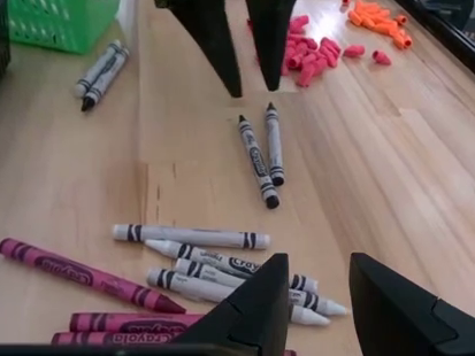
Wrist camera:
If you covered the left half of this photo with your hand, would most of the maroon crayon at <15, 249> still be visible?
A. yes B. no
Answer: B.
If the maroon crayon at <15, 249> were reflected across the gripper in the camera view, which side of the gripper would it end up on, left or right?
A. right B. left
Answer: A.
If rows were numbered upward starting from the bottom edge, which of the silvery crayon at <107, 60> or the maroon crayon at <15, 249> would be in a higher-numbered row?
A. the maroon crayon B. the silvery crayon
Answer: B.
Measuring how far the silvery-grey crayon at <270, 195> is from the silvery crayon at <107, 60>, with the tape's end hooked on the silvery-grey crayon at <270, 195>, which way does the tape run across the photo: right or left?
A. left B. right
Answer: A.
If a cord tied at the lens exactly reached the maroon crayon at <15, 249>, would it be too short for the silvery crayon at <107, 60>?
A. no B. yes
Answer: B.
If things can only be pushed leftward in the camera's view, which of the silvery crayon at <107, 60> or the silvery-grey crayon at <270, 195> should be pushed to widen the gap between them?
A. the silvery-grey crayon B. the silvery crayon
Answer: B.
